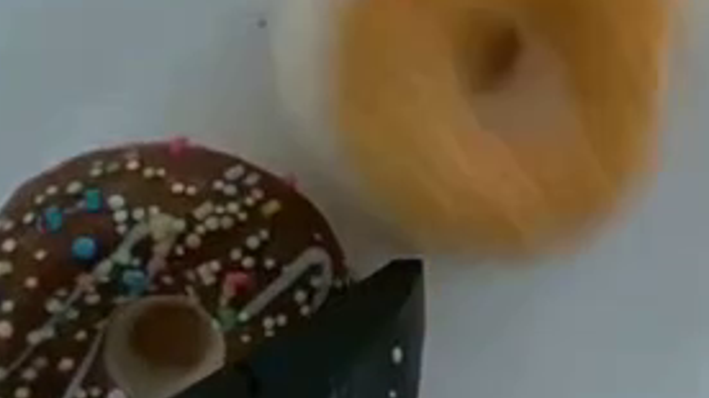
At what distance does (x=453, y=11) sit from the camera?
86 millimetres

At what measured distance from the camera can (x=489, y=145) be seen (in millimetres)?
89

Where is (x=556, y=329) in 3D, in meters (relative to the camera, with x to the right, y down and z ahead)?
(0.030, 0.019, 0.120)

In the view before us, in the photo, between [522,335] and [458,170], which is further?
[522,335]

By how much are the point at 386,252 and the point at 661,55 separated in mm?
40

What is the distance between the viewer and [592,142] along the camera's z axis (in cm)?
9.0

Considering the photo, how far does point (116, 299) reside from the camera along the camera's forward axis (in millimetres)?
86

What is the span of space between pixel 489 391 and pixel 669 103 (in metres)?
0.049

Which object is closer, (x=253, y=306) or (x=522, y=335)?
(x=253, y=306)

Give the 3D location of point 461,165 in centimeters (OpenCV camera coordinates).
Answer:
(1.2, -0.4, 8.8)

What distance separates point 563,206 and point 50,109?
0.061 meters

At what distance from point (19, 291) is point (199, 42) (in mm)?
36

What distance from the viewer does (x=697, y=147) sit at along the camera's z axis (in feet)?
0.375

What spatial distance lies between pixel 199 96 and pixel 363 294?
3.4 cm

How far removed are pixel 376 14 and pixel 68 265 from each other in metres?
0.038

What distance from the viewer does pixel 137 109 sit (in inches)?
4.14

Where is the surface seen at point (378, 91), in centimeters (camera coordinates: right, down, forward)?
(0.3, -1.1, 8.5)

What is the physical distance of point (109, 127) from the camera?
0.345 ft

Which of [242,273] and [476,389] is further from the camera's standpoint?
[476,389]

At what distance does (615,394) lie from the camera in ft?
0.405

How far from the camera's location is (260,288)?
85 millimetres
